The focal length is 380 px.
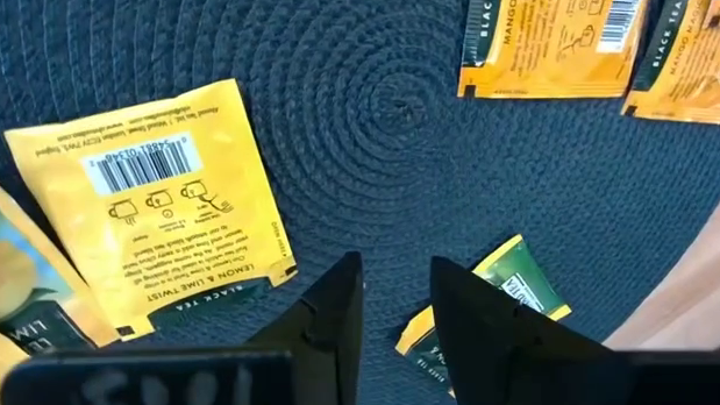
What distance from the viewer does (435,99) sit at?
13.4 cm

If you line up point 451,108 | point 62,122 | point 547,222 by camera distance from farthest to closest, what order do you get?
point 547,222
point 451,108
point 62,122

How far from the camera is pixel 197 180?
0.119 metres

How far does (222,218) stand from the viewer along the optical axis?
4.96 inches

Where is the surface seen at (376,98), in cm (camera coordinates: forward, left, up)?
(12.8, -0.6, 3.5)

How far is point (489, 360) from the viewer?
6.8 centimetres

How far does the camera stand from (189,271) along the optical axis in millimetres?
130

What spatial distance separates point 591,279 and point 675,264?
61mm

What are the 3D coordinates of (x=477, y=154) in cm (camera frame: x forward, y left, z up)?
(14.7, -4.6, 1.9)

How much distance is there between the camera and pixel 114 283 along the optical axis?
0.409 feet

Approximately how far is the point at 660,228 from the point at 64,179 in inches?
10.25

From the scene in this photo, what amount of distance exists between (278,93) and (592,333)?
22.0 centimetres

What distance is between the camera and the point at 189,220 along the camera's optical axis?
0.123 m

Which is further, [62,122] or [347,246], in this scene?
[347,246]

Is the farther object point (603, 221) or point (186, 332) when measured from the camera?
point (603, 221)

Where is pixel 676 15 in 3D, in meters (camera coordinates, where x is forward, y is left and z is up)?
(0.143, -0.123, 0.072)

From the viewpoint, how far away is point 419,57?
126mm

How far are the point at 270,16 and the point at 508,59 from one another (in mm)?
82

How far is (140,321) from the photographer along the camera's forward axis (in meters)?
0.133

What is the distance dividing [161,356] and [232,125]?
0.301 feet

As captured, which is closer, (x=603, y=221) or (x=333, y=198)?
(x=333, y=198)

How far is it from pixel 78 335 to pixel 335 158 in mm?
107

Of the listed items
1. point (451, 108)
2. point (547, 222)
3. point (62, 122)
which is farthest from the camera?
point (547, 222)
